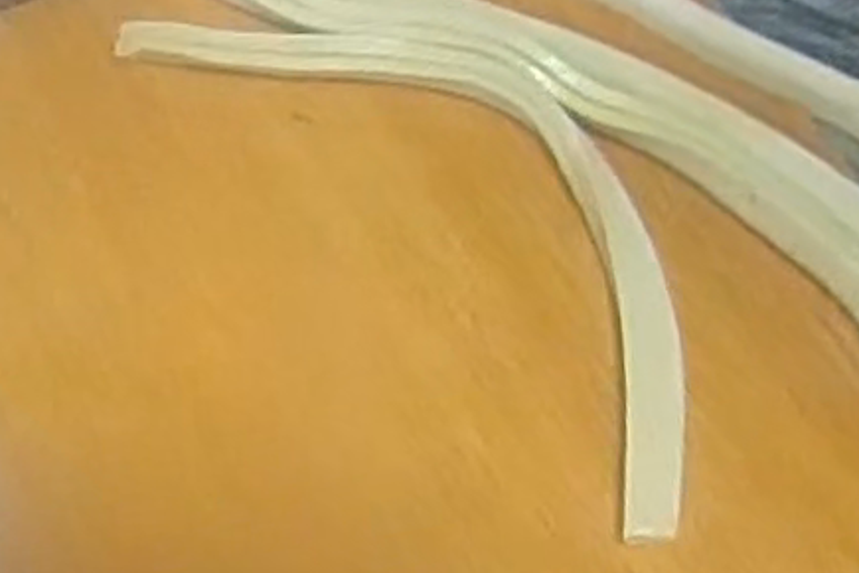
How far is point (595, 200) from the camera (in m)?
0.549
